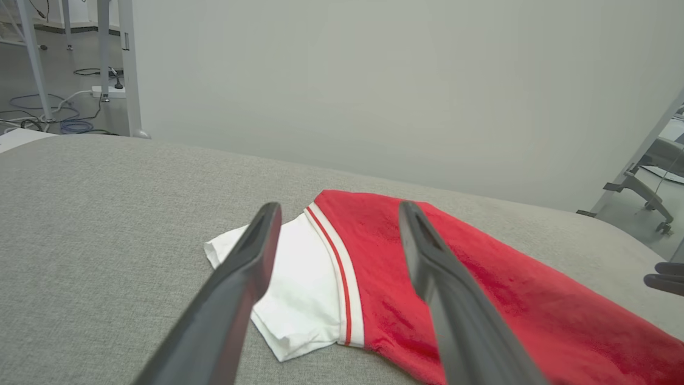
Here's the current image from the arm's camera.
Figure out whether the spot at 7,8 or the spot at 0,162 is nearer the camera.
the spot at 0,162

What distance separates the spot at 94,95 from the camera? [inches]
54.3 in

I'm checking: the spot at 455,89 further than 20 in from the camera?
yes

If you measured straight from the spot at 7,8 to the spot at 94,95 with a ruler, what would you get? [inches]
48.8 in

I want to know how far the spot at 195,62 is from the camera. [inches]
23.5 in

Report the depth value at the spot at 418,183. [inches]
29.9 in

